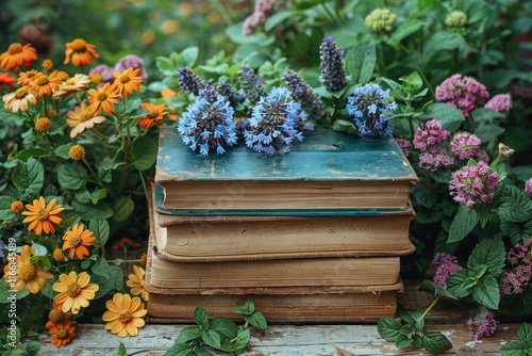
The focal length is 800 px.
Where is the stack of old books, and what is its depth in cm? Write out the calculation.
Pixel: (279, 230)
Edge pixels: (151, 239), (411, 220)
Apparent size = sqrt((411 - 151)**2 + (239 - 220)**2) = 261 px
Real size ~ 21.3 cm
Depth = focal length * real size / apparent size = 800 * 21.3 / 261 = 65.3 cm
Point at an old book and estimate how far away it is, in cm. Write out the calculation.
Pixel: (285, 176)
Edge pixels: (155, 178), (415, 174)
Apparent size = sqrt((415 - 155)**2 + (178 - 174)**2) = 260 px
Real size ~ 20.8 cm
Depth = focal length * real size / apparent size = 800 * 20.8 / 260 = 64.0 cm
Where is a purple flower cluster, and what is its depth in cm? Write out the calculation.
Pixel: (332, 65)
Edge pixels: (328, 37), (335, 90)
Apparent size = sqrt((335 - 328)**2 + (90 - 37)**2) = 53 px
Real size ~ 4.6 cm
Depth = focal length * real size / apparent size = 800 * 4.6 / 53 = 69.4 cm
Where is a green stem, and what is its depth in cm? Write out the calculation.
Pixel: (418, 68)
Edge pixels: (400, 43), (435, 96)
Apparent size = sqrt((435 - 400)**2 + (96 - 43)**2) = 64 px
Real size ~ 6.4 cm
Depth = focal length * real size / apparent size = 800 * 6.4 / 64 = 80.0 cm
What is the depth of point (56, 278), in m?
0.657
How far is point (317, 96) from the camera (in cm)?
72.8
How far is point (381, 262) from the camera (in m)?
0.660
